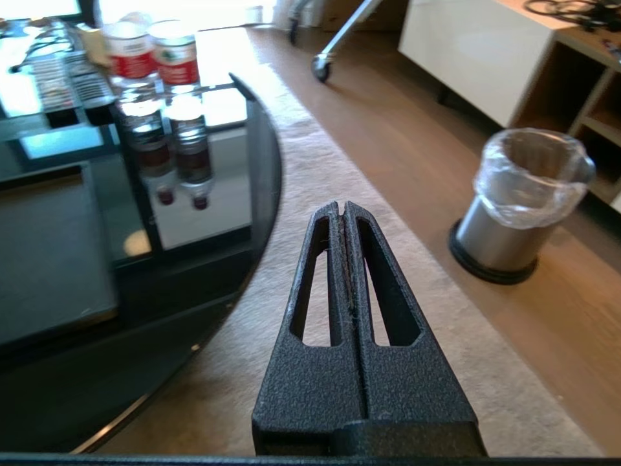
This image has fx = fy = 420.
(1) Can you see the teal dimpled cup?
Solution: No.
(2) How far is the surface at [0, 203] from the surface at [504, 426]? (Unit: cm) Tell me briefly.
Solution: 86 cm or so.
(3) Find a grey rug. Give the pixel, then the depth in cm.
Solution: [343, 169], 129 cm
